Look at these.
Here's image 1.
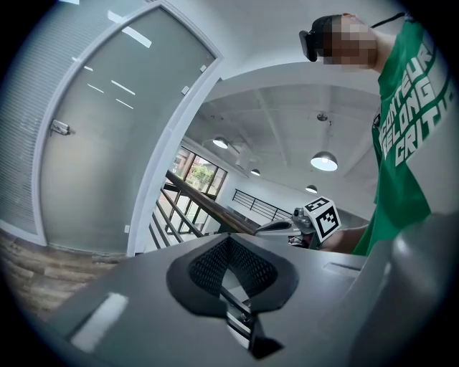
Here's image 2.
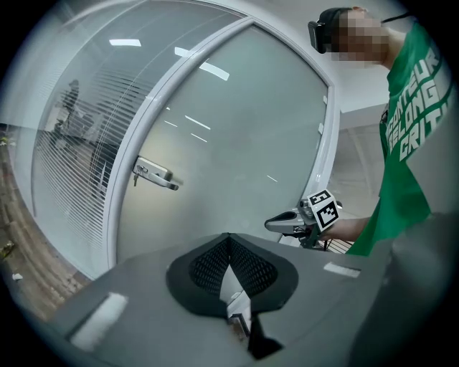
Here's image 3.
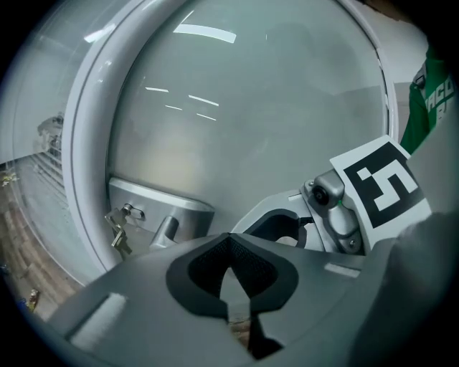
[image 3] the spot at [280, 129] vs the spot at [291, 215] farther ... spot at [280, 129]
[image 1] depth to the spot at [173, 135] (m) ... 0.81
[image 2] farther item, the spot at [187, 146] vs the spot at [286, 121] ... spot at [286, 121]
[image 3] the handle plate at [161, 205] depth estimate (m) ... 0.13
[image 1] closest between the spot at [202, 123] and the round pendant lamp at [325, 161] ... round pendant lamp at [325, 161]
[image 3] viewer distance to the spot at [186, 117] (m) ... 0.12
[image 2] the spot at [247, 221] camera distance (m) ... 0.53
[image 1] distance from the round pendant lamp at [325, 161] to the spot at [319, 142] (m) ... 2.00
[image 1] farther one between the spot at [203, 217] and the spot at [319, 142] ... spot at [203, 217]
